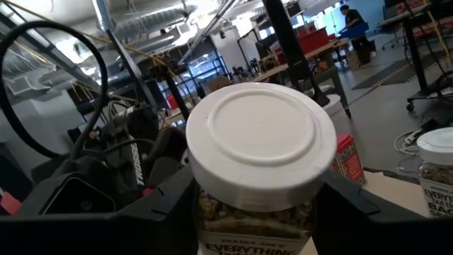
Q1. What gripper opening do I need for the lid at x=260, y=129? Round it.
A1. 0.05 m

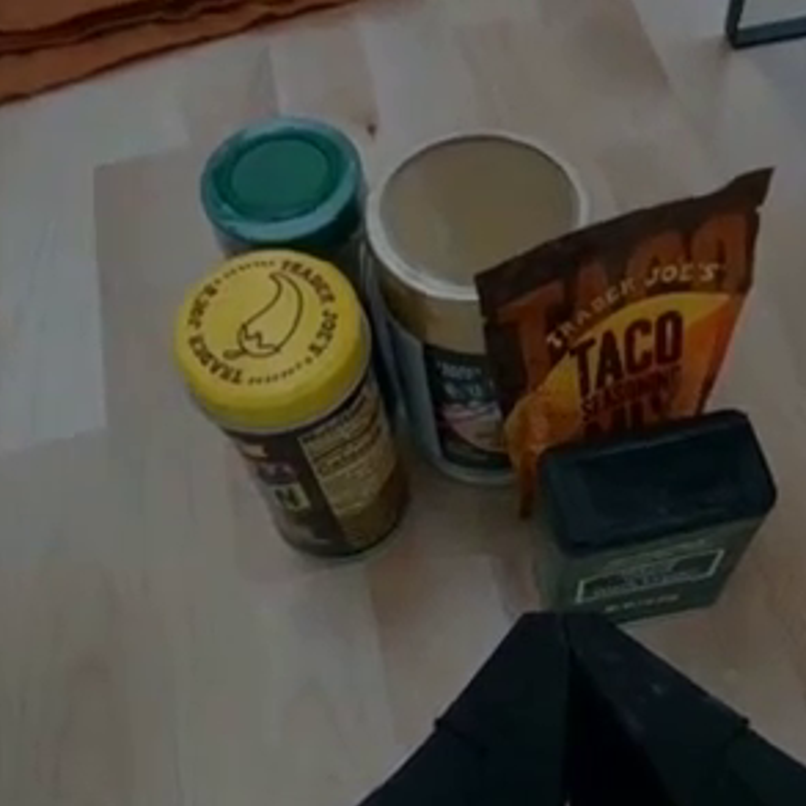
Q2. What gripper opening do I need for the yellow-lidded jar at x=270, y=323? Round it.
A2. 0.04 m

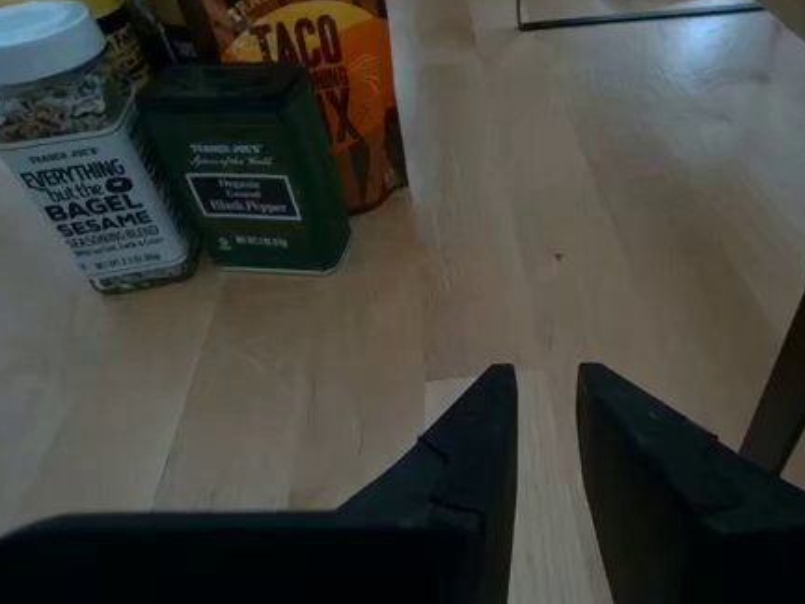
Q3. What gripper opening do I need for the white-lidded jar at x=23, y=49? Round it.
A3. 0.05 m

